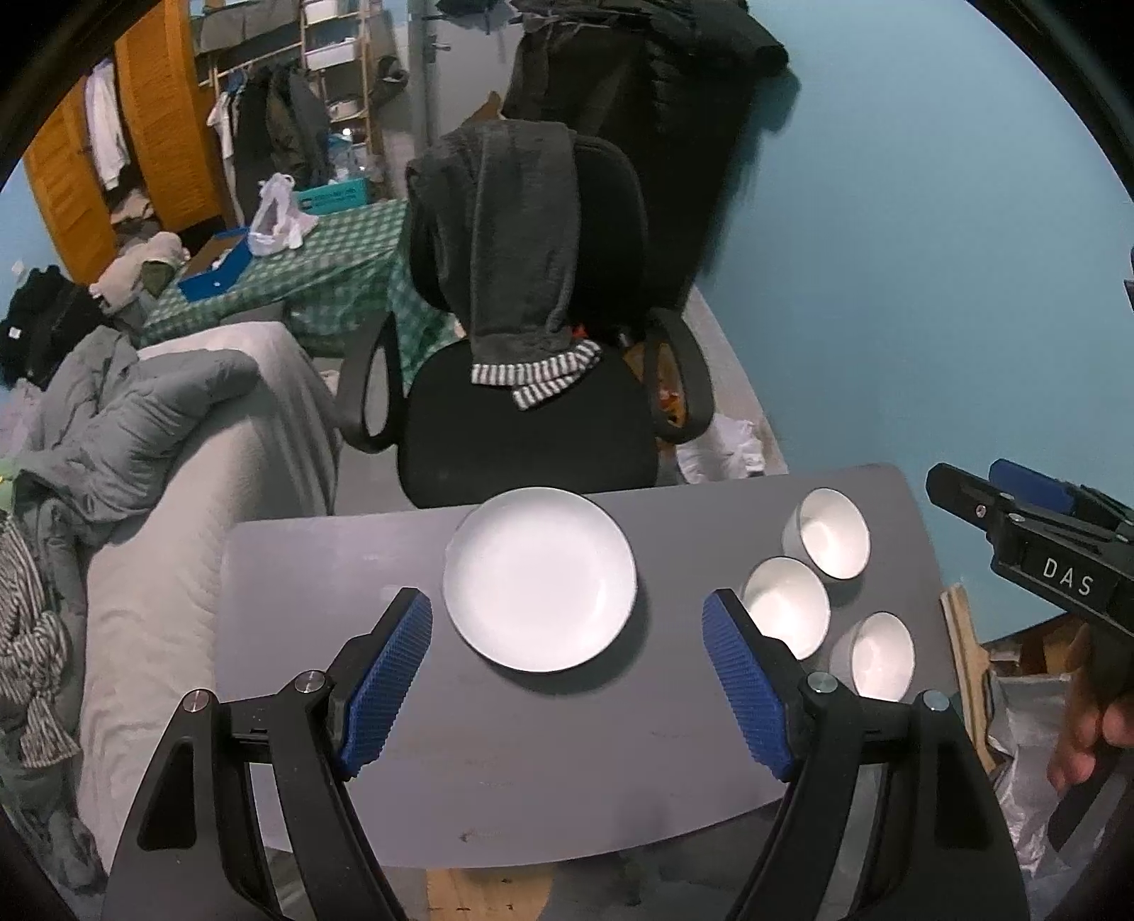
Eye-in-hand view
The white plate located at (x=540, y=578) has a width of 177 millimetres.
Measured in 3D, the distance from the grey table located at (x=511, y=743) to the black office chair located at (x=520, y=446) is 509 millimetres.
